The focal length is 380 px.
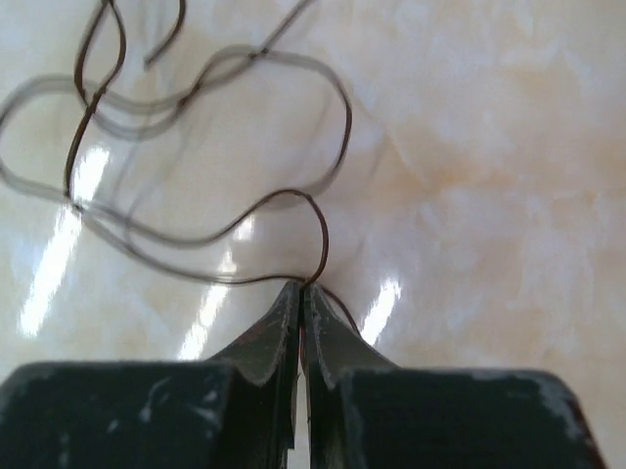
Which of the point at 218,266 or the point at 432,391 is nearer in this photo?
the point at 432,391

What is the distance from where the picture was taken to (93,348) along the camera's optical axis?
151 millimetres

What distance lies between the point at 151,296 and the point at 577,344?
17.9 cm

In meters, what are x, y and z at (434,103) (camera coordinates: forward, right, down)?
(0.149, 0.047, -0.053)

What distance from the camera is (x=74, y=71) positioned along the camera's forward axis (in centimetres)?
14.0

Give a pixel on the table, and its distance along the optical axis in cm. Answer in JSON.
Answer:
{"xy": [489, 147], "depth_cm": 15.2}

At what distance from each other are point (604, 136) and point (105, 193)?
20.0 cm

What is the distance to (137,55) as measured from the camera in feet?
0.46

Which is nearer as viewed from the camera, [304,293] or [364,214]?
[304,293]

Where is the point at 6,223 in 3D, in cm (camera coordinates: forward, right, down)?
(14.4, -11.7, -0.6)

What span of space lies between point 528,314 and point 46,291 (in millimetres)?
195

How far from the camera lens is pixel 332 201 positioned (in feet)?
0.49

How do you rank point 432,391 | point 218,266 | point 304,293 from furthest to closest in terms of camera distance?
point 218,266 → point 304,293 → point 432,391

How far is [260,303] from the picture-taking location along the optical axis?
153 mm

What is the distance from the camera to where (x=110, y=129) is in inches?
5.61

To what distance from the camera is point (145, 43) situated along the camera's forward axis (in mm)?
140

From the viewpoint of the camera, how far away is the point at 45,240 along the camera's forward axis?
145mm

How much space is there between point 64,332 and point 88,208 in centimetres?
5.0
